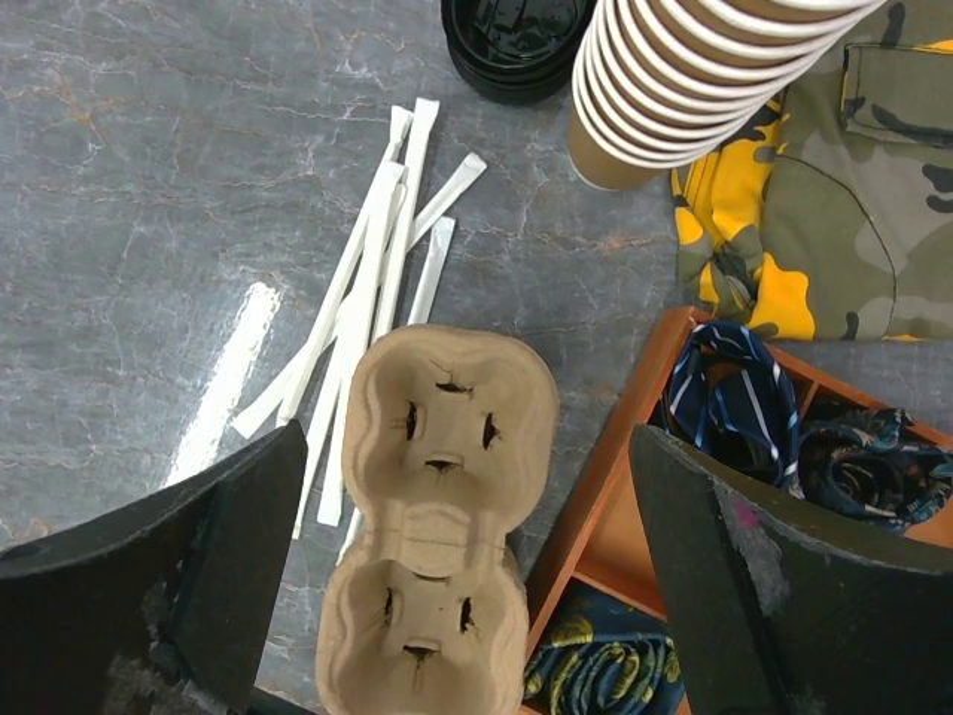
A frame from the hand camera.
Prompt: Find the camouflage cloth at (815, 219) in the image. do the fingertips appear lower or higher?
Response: lower

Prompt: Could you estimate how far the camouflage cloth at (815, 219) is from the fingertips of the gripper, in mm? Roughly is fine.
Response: 321 mm

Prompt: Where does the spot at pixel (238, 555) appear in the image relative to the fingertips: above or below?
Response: below

